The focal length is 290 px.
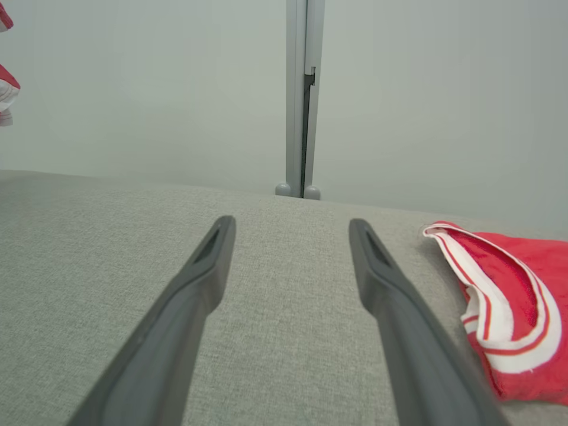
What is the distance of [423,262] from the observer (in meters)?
0.279

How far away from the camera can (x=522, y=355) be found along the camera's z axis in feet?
0.533

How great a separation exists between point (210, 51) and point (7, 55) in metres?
0.550

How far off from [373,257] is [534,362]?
0.165 m

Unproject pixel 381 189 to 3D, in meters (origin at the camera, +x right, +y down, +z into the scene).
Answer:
(0.222, -0.055, 0.647)

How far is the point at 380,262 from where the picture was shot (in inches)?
3.32

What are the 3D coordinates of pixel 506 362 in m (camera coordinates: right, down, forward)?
(0.129, 0.087, 0.158)

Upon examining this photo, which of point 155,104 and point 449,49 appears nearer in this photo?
point 449,49

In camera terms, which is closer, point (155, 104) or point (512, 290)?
point (512, 290)

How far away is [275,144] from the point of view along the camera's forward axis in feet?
2.139

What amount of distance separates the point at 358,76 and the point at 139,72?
0.474 metres

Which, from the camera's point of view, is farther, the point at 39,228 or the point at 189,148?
the point at 189,148

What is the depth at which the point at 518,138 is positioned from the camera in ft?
1.707

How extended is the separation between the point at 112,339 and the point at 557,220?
2.639 feet

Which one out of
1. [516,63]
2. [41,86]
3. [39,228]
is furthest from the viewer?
[41,86]

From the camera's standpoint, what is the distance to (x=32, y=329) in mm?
212

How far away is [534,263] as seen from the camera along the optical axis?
0.793ft

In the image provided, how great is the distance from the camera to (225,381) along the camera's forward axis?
7.17 inches

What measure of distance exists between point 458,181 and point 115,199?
2.071 feet

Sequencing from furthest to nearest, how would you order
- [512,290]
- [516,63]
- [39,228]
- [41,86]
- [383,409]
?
[41,86] > [516,63] > [39,228] > [512,290] > [383,409]

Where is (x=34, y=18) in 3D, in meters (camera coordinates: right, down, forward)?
(-0.559, -0.437, 0.630)

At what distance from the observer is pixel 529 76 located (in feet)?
1.531

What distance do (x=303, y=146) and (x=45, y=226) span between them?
0.482 m
